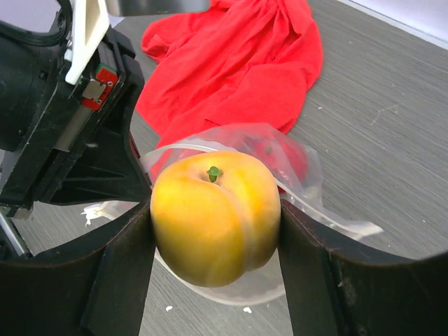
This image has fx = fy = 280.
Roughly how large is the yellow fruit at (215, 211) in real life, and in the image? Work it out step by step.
Real size ~ 6.0 cm
Edges: (204, 153), (230, 282)
Apparent size = sqrt((230 - 204)**2 + (282 - 153)**2) = 132 px
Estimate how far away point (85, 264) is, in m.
0.068
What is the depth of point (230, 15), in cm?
47.7
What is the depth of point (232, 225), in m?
0.109
